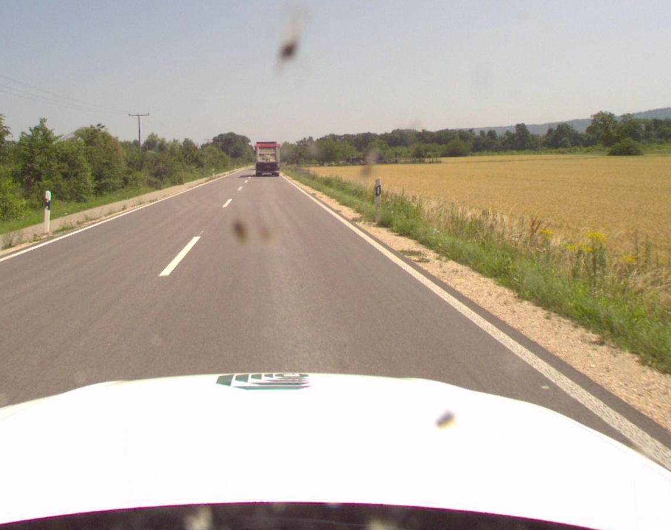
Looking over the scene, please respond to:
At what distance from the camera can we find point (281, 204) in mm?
19845

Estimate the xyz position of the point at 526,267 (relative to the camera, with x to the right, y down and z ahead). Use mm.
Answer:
(2474, -16, 8131)

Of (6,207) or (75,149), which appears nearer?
(6,207)

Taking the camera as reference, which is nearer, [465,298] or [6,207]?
[465,298]

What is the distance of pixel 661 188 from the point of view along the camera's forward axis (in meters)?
32.7

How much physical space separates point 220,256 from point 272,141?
58.1 metres

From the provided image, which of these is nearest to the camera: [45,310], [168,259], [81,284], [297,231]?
[45,310]

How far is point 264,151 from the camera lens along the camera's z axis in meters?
56.2

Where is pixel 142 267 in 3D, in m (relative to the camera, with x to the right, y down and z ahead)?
(-2.91, 0.06, 8.25)

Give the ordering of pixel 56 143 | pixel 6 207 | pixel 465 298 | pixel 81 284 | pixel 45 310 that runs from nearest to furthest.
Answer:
pixel 45 310, pixel 465 298, pixel 81 284, pixel 6 207, pixel 56 143

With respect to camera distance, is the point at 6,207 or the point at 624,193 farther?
the point at 624,193

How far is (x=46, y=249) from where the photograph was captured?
10755mm

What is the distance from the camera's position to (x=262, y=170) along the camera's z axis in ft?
186

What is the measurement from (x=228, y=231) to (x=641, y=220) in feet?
43.8

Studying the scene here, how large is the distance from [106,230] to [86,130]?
22.4 metres

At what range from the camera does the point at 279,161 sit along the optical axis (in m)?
56.1

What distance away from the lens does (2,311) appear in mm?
6019

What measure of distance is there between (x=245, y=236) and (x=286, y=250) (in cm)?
218

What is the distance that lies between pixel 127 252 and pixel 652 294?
798 cm

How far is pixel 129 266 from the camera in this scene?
851cm

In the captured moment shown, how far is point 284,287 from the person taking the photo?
23.2ft

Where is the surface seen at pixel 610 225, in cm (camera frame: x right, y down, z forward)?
(763, -124, 1745)

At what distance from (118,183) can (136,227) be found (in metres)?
20.8
